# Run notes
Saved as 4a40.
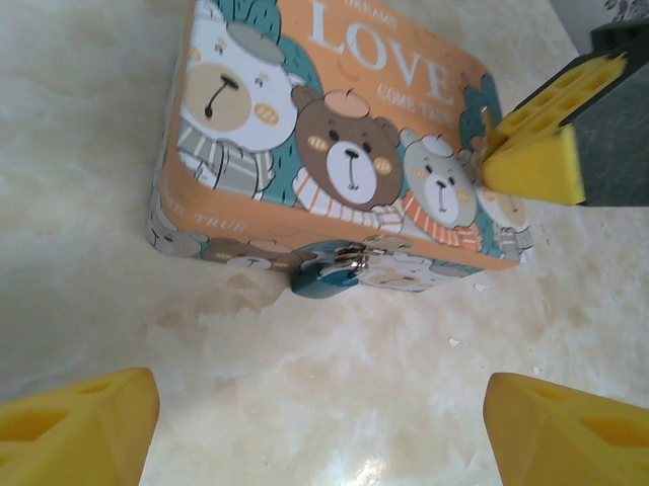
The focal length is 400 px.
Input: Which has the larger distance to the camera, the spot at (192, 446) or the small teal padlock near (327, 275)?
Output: small teal padlock near (327, 275)
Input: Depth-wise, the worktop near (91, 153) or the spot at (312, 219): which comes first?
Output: spot at (312, 219)
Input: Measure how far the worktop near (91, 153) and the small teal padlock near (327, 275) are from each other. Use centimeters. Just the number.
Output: 11.9
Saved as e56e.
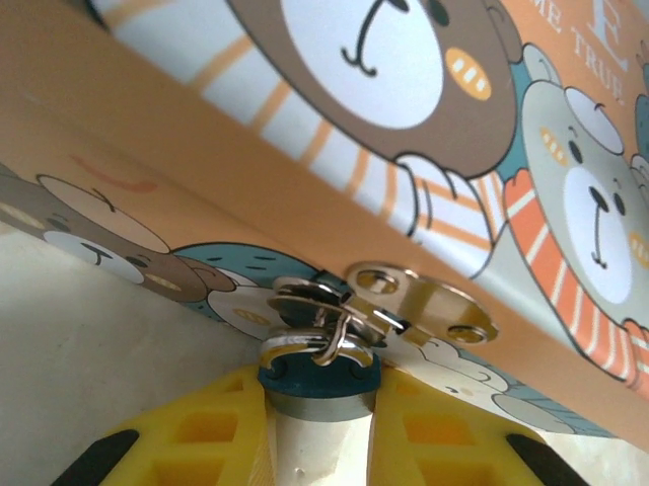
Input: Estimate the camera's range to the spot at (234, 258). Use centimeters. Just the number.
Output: 6.1
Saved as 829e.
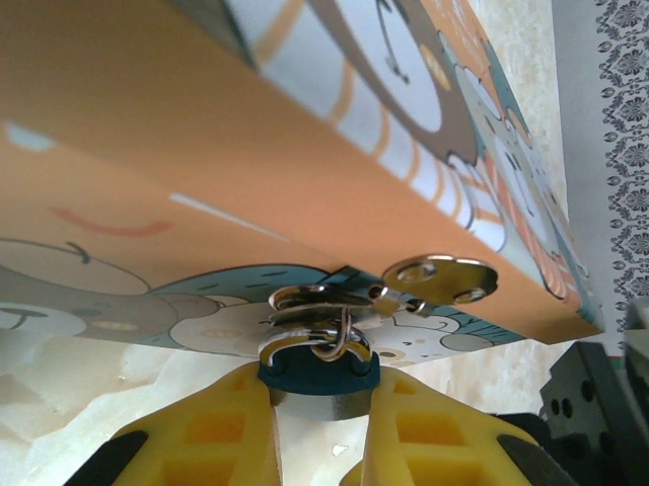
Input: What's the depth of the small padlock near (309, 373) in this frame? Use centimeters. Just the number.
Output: 8.3
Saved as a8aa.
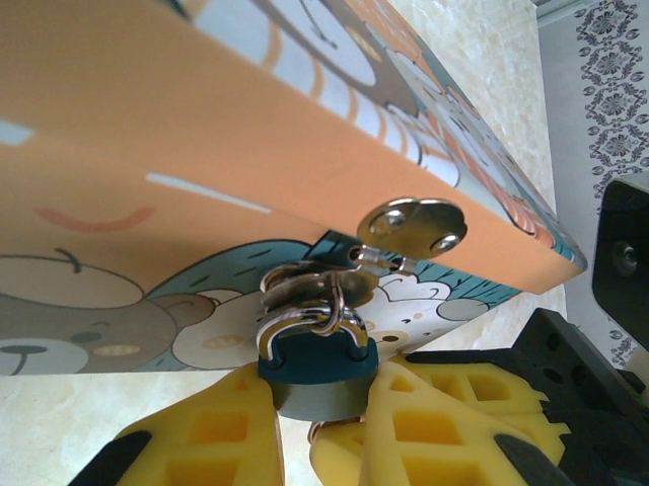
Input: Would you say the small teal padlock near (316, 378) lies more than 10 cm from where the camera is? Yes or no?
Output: no
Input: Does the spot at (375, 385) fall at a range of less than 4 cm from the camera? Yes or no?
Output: no
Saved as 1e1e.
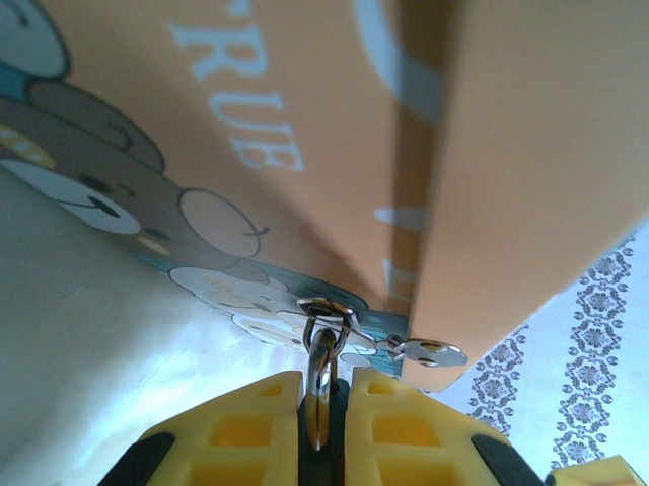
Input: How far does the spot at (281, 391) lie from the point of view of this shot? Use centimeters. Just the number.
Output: 8.0
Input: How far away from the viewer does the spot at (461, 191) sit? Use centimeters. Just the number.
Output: 4.0
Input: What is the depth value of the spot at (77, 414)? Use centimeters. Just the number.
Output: 8.3
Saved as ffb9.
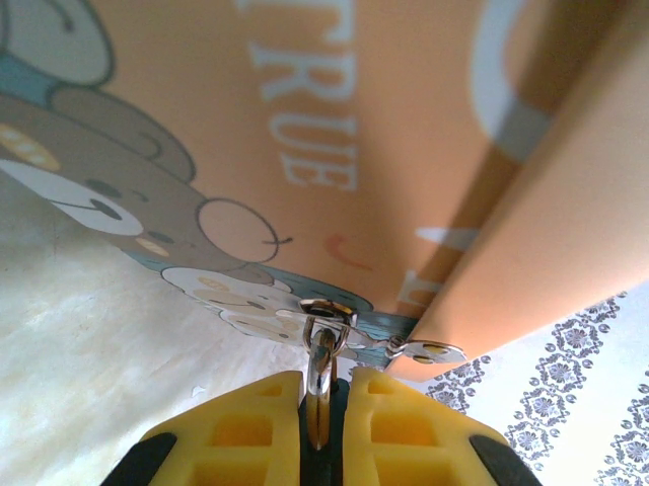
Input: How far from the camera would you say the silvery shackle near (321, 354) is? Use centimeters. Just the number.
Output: 7.1
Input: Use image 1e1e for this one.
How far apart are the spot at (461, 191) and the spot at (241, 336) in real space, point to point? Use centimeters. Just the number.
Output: 13.0
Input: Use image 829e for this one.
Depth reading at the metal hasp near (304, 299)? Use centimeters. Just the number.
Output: 7.8
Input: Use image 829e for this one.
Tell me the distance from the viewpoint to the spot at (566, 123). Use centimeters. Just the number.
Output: 56.6
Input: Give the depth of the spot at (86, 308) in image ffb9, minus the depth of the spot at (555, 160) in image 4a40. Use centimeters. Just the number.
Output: -3.8
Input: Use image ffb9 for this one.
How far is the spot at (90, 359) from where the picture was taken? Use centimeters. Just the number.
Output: 12.6
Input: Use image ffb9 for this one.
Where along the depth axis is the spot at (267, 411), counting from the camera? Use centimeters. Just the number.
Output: 7.1
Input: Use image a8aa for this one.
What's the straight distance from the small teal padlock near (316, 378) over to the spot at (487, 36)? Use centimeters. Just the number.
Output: 45.9
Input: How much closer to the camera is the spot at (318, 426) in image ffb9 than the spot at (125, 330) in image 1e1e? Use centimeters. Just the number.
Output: 2.3
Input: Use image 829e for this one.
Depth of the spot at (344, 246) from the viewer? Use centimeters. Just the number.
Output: 6.1
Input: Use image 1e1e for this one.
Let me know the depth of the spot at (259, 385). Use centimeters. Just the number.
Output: 8.2
